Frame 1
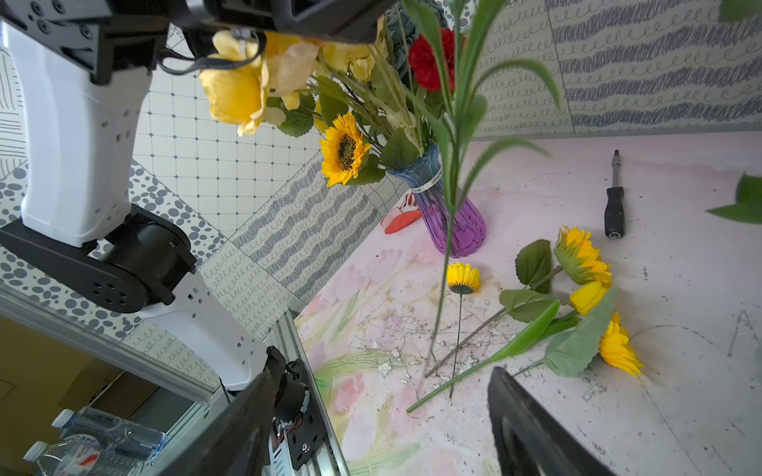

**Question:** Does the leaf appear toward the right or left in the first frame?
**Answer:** right

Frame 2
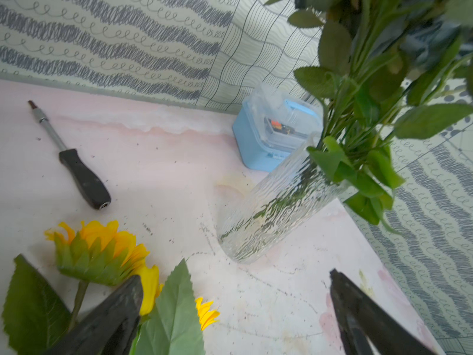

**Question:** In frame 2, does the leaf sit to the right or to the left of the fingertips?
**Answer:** left

